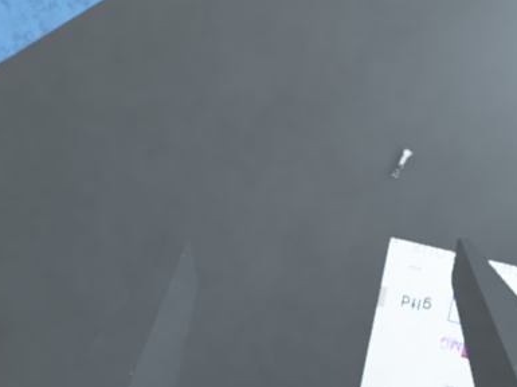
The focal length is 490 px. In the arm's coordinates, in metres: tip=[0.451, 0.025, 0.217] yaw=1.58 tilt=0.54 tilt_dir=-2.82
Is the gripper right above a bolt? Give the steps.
Bolt: pixel (402, 161)
Spot straight below the gripper: (384, 153)
Gap right in the image ~ 0.014 m
Gap up in the image ~ -0.005 m
Image right, in the arm's axes = (cos(yaw), sin(yaw)) = (cos(1.58), sin(1.58)) = (-0.009, 1.000)
Image up, in the arm's axes = (-sin(yaw), cos(yaw)) = (-1.000, -0.009)
Move = gap right * image right + gap up * image up = 0.014 * (-0.009, 1.000) + (-0.005) * (-1.000, -0.009) = (0.005, 0.014) m
Goal = tip + move = (0.451, 0.025) + (0.005, 0.014) = (0.456, 0.039) m
Length of the move = sqrt(0.005**2 + 0.014**2) = 0.015 m
Lined up (within 0.02 m)? 0.015 < 0.02, so yes
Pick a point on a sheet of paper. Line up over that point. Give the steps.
Sheet of paper: pixel (431, 358)
Spot straight below the gripper: (384, 153)
Gap right in the image ~ 0.038 m
Gap up in the image ~ -0.167 m
Image right, in the arm's axes = (cos(yaw), sin(yaw)) = (cos(1.58), sin(1.58)) = (-0.009, 1.000)
Image up, in the arm's axes = (-sin(yaw), cos(yaw)) = (-1.000, -0.009)
Move = gap right * image right + gap up * image up = 0.038 * (-0.009, 1.000) + (-0.167) * (-1.000, -0.009) = (0.167, 0.040) m
Goal = tip + move = (0.451, 0.025) + (0.167, 0.040) = (0.618, 0.065) m
Length of the move = sqrt(0.167**2 + 0.040**2) = 0.172 m
Lined up before the move (within 0.02 m)? 0.172 >= 0.02, so no
